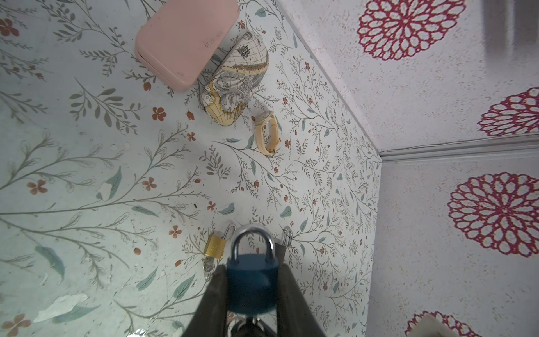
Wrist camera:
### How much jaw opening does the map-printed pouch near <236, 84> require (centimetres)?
roughly 6 centimetres

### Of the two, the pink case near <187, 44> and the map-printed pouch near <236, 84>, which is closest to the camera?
That's the pink case.

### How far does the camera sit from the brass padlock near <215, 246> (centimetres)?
The camera is 25 centimetres from the brass padlock near <215, 246>.

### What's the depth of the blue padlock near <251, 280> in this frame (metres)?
0.08 metres from the camera.

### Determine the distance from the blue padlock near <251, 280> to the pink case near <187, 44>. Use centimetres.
It's about 25 centimetres.

